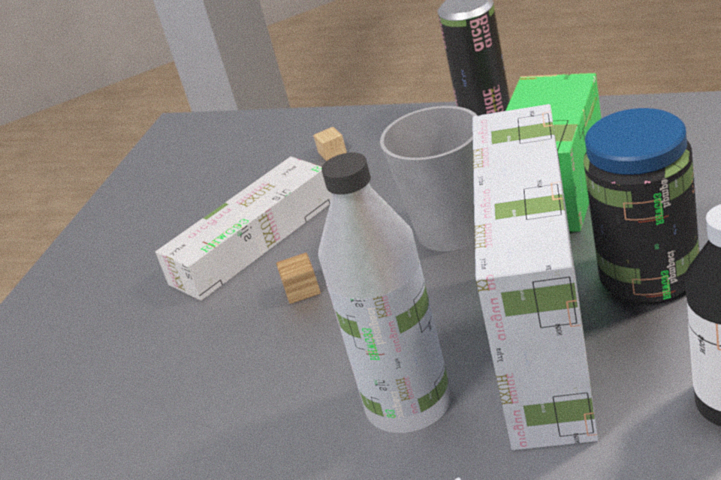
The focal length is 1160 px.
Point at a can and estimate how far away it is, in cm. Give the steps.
Pixel: (475, 55)
Opposite edges: (447, 60), (501, 51)
Span in the image = √((501 − 447)² + (60 − 51)²) = 55 px
Actual span ≈ 5.1 cm
Distance = focal length × actual span / span in the image = 1160 × 5.1 / 55 = 107.6 cm
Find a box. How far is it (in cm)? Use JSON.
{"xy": [529, 280], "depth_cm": 71.1}
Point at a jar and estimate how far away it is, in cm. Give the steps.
Pixel: (641, 202)
Opposite edges: (634, 109), (648, 302)
Span in the image = √((648 − 634)² + (302 − 109)²) = 194 px
Actual span ≈ 14.7 cm
Distance = focal length × actual span / span in the image = 1160 × 14.7 / 194 = 87.9 cm
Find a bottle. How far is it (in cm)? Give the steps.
Pixel: (381, 302)
Opposite edges: (333, 305), (424, 279)
Span in the image = √((424 − 333)² + (305 − 279)²) = 95 px
Actual span ≈ 6.4 cm
Distance = focal length × actual span / span in the image = 1160 × 6.4 / 95 = 78.1 cm
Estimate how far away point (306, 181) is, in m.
1.08
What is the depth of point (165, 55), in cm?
368.0
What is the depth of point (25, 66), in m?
3.53
